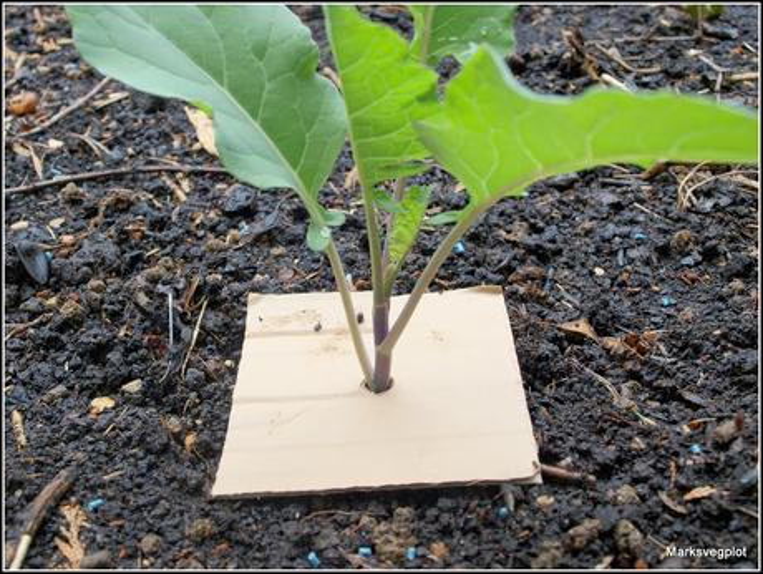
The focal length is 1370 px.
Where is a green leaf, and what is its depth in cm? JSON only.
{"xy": [229, 82], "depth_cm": 50.9}
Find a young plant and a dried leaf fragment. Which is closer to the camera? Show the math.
Young plant: at (392, 120), depth ≈ 50.1 cm
Dried leaf fragment: at (203, 128), depth ≈ 75.6 cm
Compare the depths: 50.1 < 75.6
Closer: young plant
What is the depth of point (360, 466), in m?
0.55
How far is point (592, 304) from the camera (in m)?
0.62
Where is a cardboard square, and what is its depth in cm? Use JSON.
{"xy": [362, 427], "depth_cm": 56.4}
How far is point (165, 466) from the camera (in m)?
0.56
